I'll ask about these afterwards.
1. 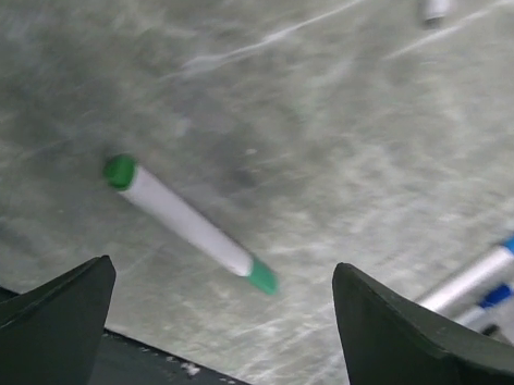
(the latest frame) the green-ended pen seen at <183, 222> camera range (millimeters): 188
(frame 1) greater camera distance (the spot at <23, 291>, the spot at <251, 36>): spot at <23, 291>
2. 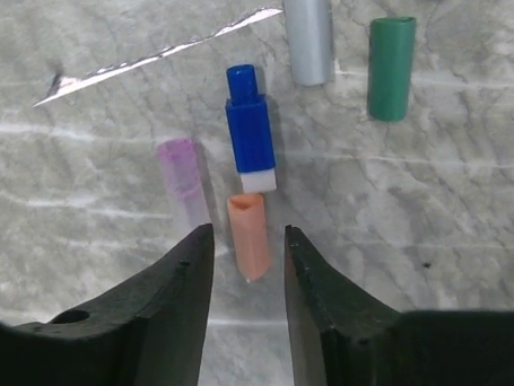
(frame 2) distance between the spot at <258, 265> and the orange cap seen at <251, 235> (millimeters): 14
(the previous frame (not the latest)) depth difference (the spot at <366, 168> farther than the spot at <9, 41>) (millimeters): 98
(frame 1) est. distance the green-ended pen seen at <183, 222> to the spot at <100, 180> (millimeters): 41
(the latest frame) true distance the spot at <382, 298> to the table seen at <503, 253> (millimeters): 51
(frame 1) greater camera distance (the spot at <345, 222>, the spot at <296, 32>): spot at <345, 222>
